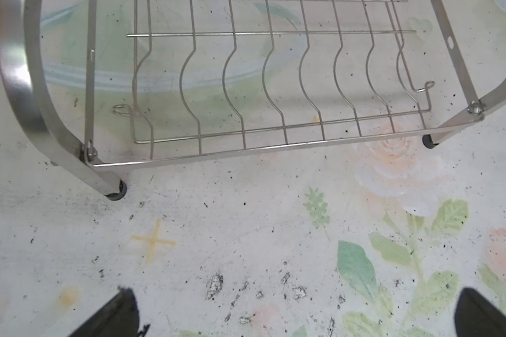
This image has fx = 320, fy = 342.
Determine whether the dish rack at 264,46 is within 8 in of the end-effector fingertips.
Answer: no
